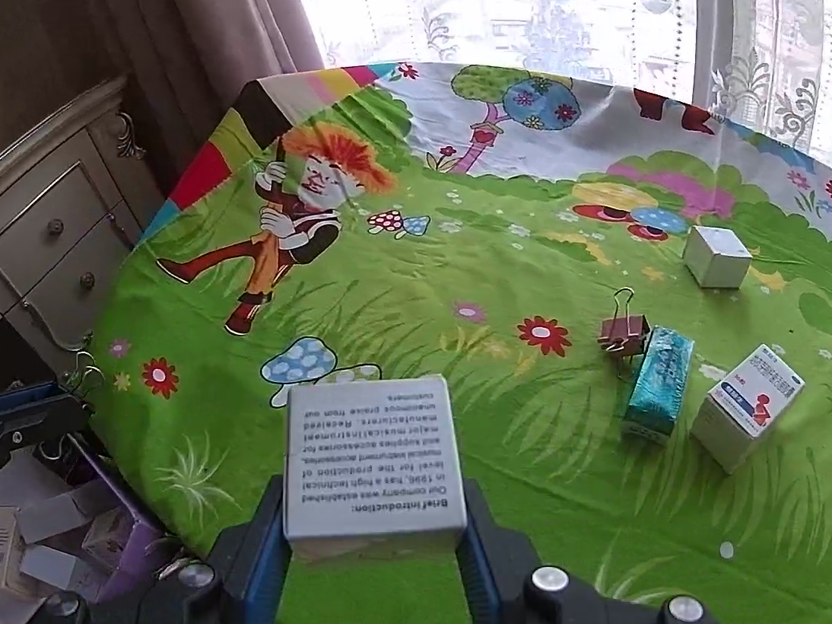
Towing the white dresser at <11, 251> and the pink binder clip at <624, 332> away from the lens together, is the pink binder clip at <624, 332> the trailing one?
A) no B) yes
B) yes
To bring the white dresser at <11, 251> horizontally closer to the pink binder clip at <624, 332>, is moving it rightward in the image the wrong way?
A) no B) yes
A) no
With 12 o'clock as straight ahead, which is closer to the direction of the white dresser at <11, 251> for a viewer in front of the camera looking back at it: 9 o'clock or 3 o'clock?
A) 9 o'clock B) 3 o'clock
B) 3 o'clock
